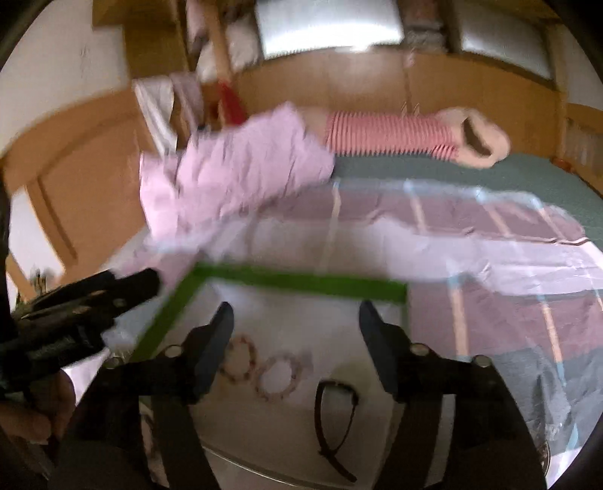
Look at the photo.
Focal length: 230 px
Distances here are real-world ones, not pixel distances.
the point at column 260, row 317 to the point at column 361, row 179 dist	493 millimetres.
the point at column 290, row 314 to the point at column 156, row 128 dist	693 millimetres.
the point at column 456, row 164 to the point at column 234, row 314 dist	835 millimetres.
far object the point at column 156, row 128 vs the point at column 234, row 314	The point at column 156, row 128.
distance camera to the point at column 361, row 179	627 millimetres.
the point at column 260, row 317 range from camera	299 millimetres.
